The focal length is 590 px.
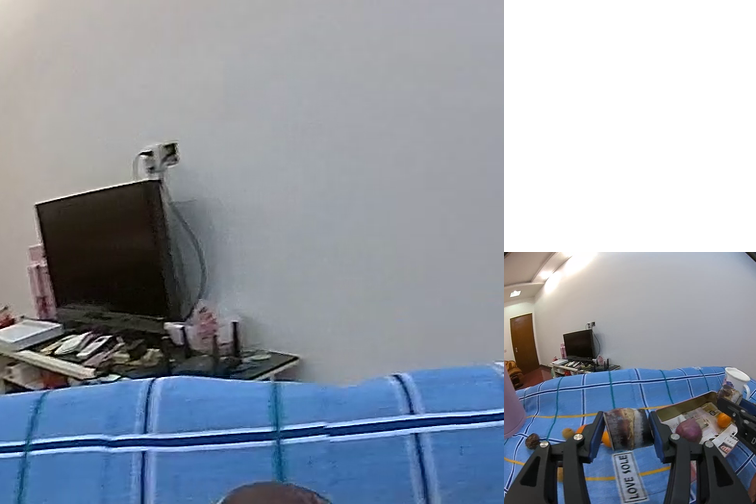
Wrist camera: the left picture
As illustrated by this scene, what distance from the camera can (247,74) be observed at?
1622mm

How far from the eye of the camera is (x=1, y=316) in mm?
2483

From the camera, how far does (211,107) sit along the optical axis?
1742mm

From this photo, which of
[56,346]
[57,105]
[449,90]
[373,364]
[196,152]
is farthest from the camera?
[57,105]

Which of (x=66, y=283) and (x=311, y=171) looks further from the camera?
(x=66, y=283)

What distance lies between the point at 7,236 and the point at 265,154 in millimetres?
1836

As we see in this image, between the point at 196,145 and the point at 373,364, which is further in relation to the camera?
the point at 196,145

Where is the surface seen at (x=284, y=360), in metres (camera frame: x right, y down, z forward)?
(0.090, 0.301, 1.625)

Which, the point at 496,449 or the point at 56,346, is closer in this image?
the point at 496,449

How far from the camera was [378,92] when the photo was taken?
1353 millimetres

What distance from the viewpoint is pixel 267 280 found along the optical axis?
1.697 metres

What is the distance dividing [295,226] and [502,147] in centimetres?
61.2

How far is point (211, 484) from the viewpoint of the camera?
0.299m

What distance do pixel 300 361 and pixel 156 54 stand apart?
1101 millimetres

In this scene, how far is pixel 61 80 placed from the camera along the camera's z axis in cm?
231.4

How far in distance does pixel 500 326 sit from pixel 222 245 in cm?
87.6

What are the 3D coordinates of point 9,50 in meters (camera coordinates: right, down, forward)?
(-1.147, -1.057, 2.621)

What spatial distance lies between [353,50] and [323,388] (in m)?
1.213

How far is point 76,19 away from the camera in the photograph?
7.135 ft

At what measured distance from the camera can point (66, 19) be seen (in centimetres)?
222.4

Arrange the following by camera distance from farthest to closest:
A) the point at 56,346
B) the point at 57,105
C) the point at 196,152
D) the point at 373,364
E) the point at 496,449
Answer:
the point at 57,105, the point at 56,346, the point at 196,152, the point at 373,364, the point at 496,449

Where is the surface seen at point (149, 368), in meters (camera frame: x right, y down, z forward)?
(-0.289, 0.320, 1.626)

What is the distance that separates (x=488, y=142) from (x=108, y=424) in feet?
3.556
